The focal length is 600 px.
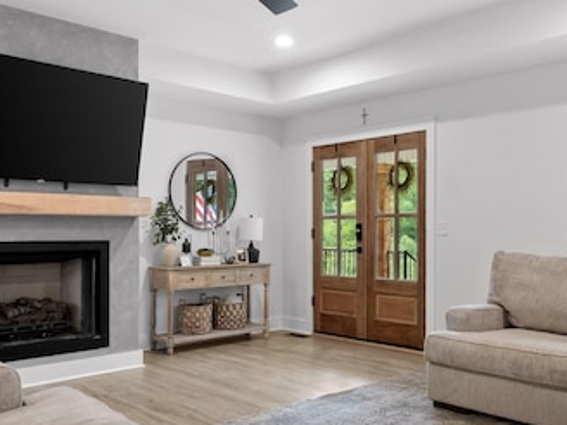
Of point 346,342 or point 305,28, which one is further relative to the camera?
point 346,342

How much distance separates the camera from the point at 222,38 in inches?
195

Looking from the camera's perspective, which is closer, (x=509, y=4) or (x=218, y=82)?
(x=509, y=4)

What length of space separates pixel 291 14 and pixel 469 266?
2448mm

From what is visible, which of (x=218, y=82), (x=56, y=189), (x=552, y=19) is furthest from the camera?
(x=218, y=82)

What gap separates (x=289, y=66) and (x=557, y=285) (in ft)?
10.7

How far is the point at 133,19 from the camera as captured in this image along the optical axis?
4.59 meters

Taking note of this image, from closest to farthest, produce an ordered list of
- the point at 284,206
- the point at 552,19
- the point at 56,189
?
1. the point at 552,19
2. the point at 56,189
3. the point at 284,206

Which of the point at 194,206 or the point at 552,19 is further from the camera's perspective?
the point at 194,206

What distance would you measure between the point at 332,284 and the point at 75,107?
115 inches

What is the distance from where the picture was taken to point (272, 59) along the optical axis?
217 inches

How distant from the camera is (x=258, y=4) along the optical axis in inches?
165

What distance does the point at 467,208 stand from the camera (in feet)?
16.1

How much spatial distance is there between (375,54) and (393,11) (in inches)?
28.4

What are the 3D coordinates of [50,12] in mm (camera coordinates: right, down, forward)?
(-1598, -1391, 4504)

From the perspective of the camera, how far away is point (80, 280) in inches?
191

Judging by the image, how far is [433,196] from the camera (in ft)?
17.0

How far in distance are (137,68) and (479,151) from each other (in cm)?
283

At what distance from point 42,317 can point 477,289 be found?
341 centimetres

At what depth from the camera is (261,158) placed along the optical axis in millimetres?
6554

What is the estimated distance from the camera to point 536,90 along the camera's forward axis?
448 cm

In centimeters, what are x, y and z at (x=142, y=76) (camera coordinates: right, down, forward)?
(-112, -110, 514)

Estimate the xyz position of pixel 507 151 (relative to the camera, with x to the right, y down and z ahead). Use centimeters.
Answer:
(179, -49, 466)
